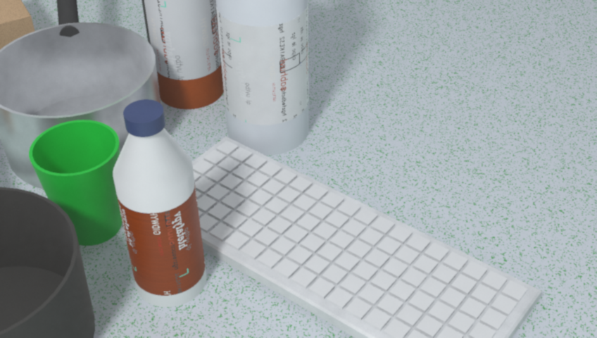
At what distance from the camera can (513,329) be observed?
2.295 ft

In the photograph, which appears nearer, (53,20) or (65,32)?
(65,32)

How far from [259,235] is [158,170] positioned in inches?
6.24

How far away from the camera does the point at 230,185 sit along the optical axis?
2.730 feet

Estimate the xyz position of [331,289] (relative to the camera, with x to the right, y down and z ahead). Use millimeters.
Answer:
(29, 103, 731)

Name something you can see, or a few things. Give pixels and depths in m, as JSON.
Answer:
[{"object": "bottle", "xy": [159, 209], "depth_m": 0.665}, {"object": "cup", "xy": [85, 187], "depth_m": 0.740}]

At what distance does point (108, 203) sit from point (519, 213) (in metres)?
0.387

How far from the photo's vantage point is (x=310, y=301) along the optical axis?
724 mm

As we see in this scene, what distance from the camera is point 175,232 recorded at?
0.686 metres

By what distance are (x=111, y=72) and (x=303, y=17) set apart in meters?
0.256

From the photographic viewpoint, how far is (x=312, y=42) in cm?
105.7

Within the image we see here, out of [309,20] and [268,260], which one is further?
[309,20]

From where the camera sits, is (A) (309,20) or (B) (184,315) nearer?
(B) (184,315)

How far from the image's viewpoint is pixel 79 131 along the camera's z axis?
78.7cm

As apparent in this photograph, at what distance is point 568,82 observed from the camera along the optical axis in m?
0.984

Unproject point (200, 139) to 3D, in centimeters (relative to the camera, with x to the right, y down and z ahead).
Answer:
(-10.5, -3.1, 91.4)

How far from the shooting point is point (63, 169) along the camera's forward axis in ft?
2.620

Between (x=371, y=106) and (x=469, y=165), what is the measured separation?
5.48 inches
